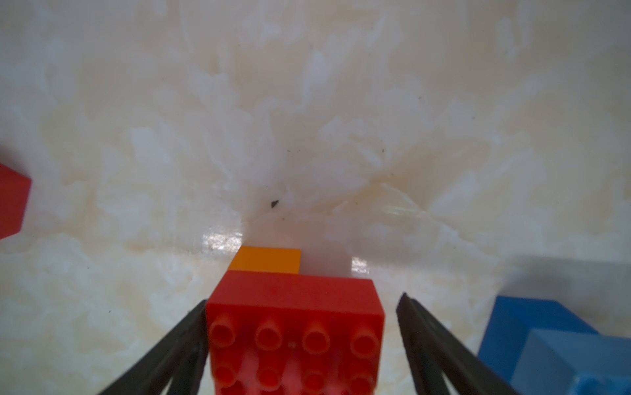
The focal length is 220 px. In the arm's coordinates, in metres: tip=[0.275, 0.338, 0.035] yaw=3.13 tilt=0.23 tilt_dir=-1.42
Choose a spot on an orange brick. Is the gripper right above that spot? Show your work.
Orange brick: pixel (266, 260)
Where the gripper would land: (310, 317)
Offset right in the image ≈ -0.021 m
Offset up in the image ≈ 0.018 m
Image right, in the arm's axes = (cos(yaw), sin(yaw)) = (cos(3.13), sin(3.13)) = (-1.000, 0.012)
Image up, in the arm's axes = (-sin(yaw), cos(yaw)) = (-0.012, -1.000)
Move = offset right × image right + offset up × image up = -0.021 × (-1.000, 0.012) + 0.018 × (-0.012, -1.000) = (0.021, -0.018) m
Goal = tip + move = (0.275, 0.338) + (0.021, -0.018) = (0.296, 0.320) m
Distance to move = √(0.021² + (-0.018)²) = 0.028 m
Lined up (within 0.02 m)? 0.028 ≥ 0.02, so no
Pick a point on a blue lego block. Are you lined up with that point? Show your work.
Blue lego block: pixel (546, 341)
Where the gripper would land: (310, 317)
Offset right in the image ≈ 0.101 m
Offset up in the image ≈ -0.009 m
Image right, in the arm's axes = (cos(yaw), sin(yaw)) = (cos(3.13), sin(3.13)) = (-1.000, 0.012)
Image up, in the arm's axes = (-sin(yaw), cos(yaw)) = (-0.012, -1.000)
Move = offset right × image right + offset up × image up = 0.101 × (-1.000, 0.012) + (-0.009) × (-0.012, -1.000) = (-0.101, 0.010) m
Goal = tip + move = (0.275, 0.338) + (-0.101, 0.010) = (0.174, 0.348) m
Distance to move = √((-0.101)² + 0.010²) = 0.101 m
Lined up (within 0.02 m)? 0.101 ≥ 0.02, so no
